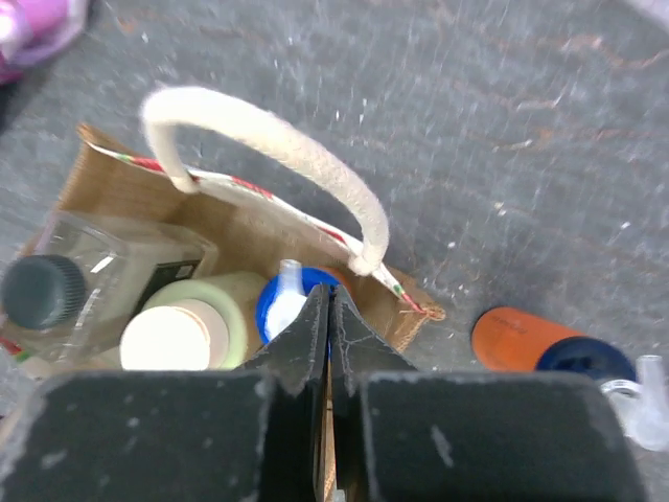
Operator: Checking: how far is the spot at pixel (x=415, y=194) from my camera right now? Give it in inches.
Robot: Around 14.1 inches.
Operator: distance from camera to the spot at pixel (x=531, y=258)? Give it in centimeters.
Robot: Depth: 35.5 centimeters.
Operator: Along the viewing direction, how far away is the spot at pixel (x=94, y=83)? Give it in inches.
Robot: It's about 14.6 inches away.
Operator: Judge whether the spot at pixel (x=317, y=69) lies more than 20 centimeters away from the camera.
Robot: yes
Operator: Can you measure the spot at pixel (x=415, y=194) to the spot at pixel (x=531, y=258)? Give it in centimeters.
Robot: About 11.6 centimeters apart.
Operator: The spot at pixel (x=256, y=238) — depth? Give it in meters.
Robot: It's roughly 0.361 meters from the lens.
